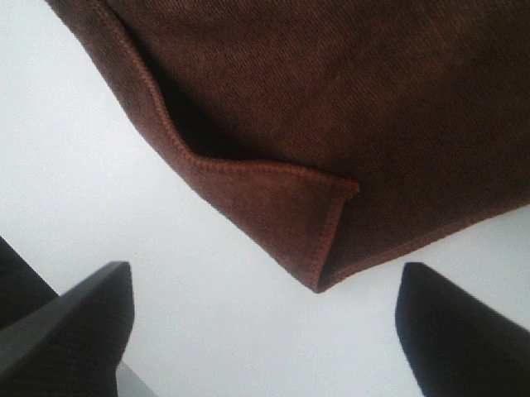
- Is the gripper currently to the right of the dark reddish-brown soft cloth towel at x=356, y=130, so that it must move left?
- No.
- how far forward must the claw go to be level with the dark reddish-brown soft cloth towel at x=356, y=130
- The fingertips would draw level with the dark reddish-brown soft cloth towel at x=356, y=130 after a forward move of 2.5 centimetres.
